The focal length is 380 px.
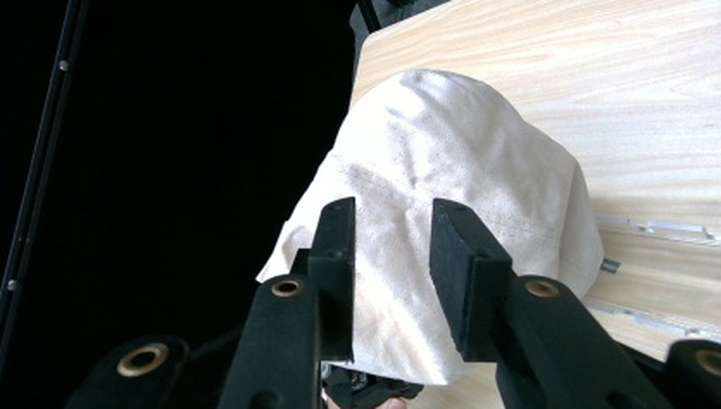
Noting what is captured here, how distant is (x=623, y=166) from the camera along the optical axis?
319 mm

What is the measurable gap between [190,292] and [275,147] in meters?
0.534

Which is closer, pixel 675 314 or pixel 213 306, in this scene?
pixel 675 314

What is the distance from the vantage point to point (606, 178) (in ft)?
1.075

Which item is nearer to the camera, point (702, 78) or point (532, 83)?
point (702, 78)

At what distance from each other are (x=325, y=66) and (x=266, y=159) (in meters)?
0.458

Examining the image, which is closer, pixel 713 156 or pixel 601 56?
pixel 713 156

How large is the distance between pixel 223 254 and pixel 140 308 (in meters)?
0.260

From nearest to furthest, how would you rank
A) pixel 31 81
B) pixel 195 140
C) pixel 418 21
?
pixel 418 21, pixel 31 81, pixel 195 140

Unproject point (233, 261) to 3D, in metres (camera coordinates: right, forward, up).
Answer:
(-0.399, 1.183, -0.179)

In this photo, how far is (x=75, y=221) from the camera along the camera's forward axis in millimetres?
904

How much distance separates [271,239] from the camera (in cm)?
127.5

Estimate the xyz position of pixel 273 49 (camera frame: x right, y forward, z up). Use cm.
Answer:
(-29.8, 128.3, 53.2)

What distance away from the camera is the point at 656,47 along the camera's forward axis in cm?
31.4

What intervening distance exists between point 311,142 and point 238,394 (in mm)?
1379

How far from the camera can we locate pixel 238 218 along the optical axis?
1.195 meters

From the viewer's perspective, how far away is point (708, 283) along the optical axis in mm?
267

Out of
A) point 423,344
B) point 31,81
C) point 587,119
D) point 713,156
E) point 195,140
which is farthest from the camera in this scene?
point 195,140

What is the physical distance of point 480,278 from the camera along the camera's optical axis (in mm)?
74

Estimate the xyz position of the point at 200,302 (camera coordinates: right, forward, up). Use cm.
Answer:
(-47.4, 111.3, -29.3)

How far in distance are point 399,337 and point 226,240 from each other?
1059mm

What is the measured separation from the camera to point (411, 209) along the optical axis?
8.23 inches

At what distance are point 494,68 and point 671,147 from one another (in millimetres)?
201
